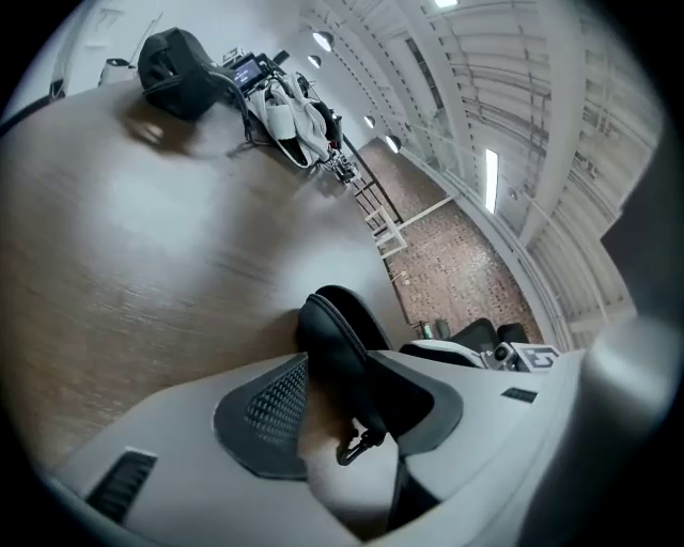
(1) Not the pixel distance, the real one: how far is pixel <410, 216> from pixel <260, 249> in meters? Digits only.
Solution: 4.22
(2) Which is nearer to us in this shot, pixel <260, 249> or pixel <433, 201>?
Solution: pixel <260, 249>
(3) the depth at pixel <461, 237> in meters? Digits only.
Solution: 2.88
